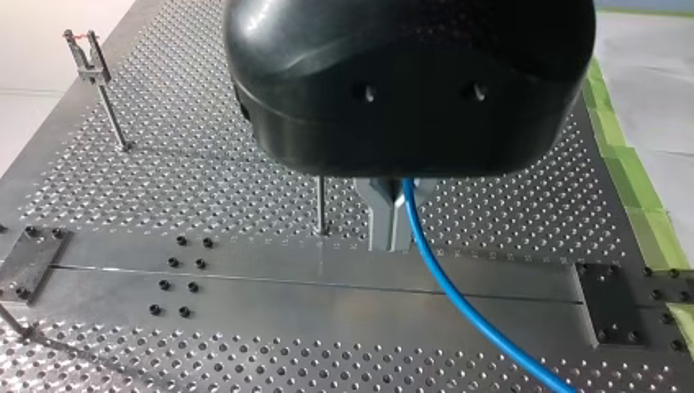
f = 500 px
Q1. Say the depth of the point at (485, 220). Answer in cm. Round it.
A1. 61cm

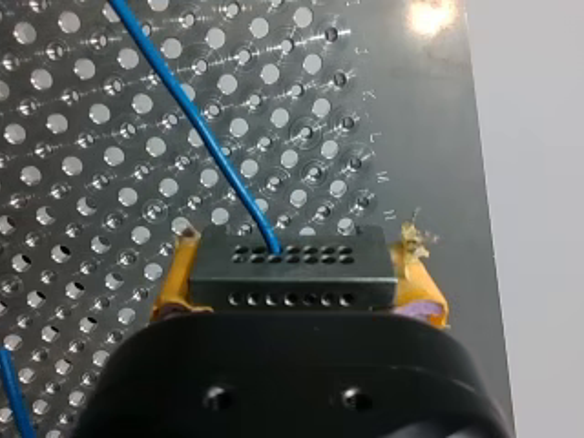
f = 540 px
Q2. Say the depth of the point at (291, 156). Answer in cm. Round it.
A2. 26cm

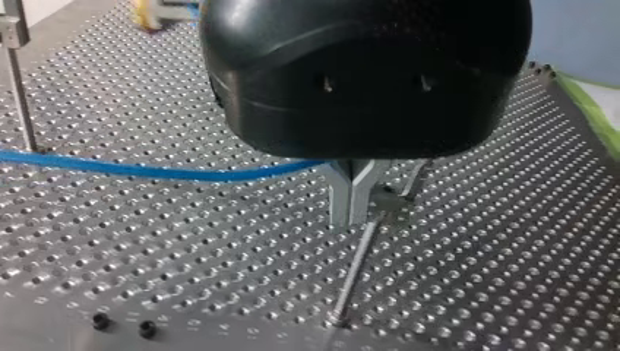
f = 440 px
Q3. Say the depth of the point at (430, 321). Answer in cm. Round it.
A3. 34cm

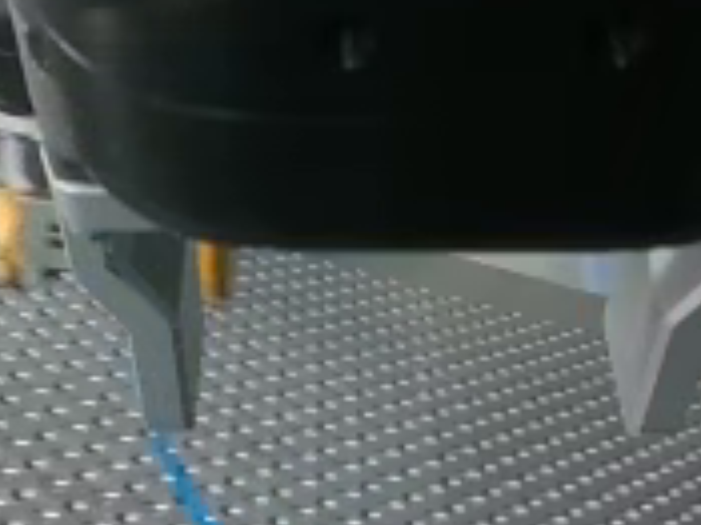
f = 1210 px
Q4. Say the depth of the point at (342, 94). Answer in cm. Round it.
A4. 8cm

